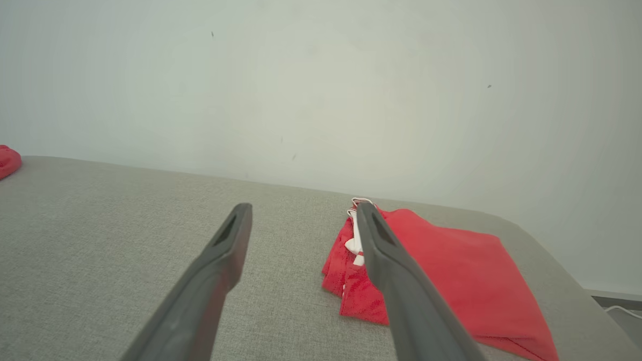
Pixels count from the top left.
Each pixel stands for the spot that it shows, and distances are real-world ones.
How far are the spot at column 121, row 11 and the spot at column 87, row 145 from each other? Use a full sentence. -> The distance of the spot at column 121, row 11 from the spot at column 87, row 145 is about 14.0 in.
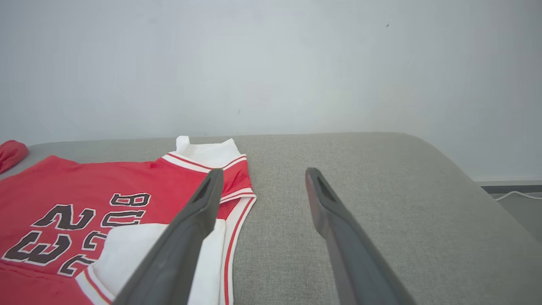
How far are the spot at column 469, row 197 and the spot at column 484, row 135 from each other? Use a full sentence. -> The distance of the spot at column 469, row 197 from the spot at column 484, row 135 is about 20.4 in.
